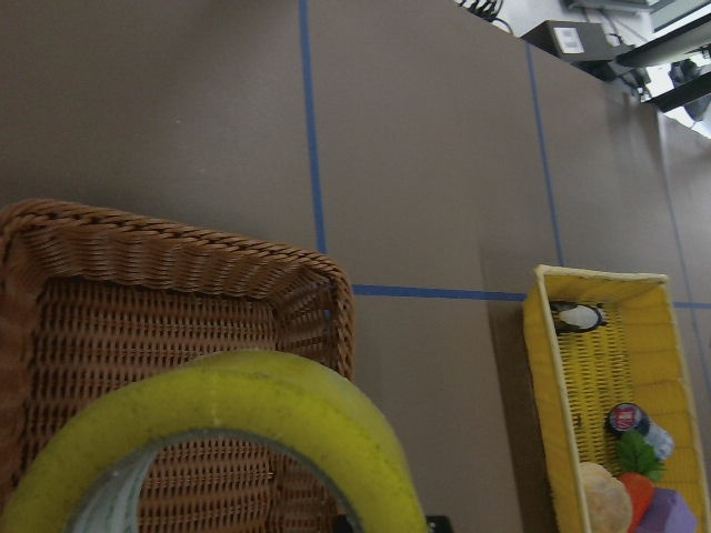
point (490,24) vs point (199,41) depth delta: 11 inches
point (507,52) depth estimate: 29 inches
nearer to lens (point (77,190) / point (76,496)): point (76,496)
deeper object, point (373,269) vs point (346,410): point (373,269)
